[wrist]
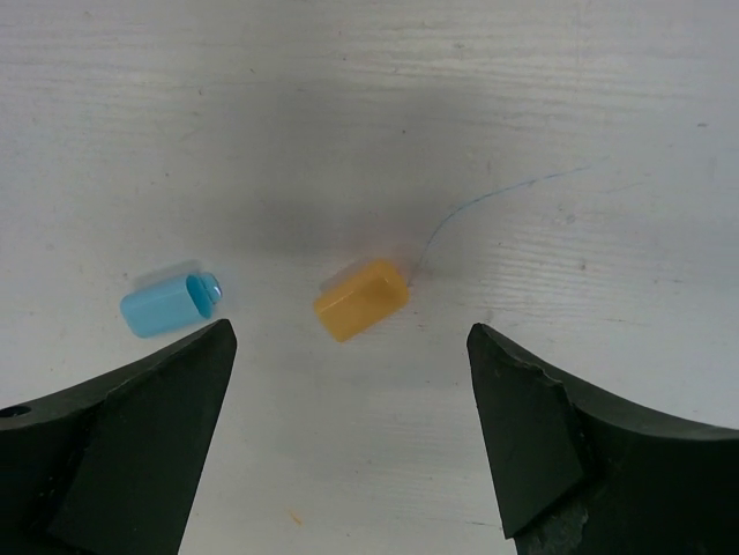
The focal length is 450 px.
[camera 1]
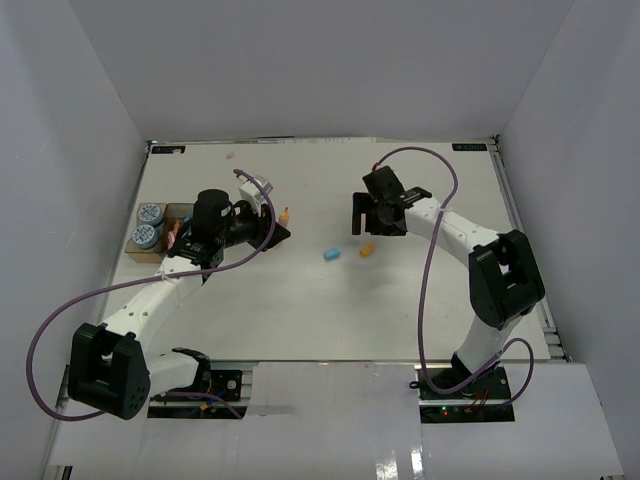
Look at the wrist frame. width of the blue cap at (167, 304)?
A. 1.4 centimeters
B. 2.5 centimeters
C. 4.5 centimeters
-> B. 2.5 centimeters
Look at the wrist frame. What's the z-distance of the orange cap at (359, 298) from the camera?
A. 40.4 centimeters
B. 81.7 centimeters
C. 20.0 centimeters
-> C. 20.0 centimeters
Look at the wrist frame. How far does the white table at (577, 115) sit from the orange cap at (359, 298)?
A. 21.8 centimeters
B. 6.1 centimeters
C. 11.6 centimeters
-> C. 11.6 centimeters
